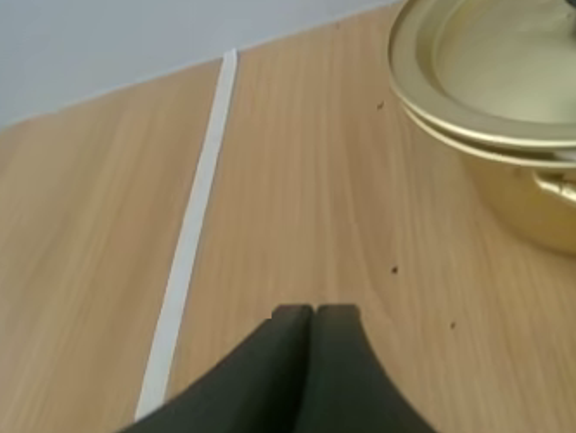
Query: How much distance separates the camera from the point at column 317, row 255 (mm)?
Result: Looks like 306 mm.
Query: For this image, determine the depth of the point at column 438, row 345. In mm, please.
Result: Looks like 245 mm.
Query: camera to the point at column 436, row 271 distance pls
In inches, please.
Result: Maybe 10.6 in.
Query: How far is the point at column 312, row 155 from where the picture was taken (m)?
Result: I'd estimate 0.363 m.
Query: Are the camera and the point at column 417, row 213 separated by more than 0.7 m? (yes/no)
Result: No
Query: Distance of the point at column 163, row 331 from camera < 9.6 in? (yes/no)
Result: No
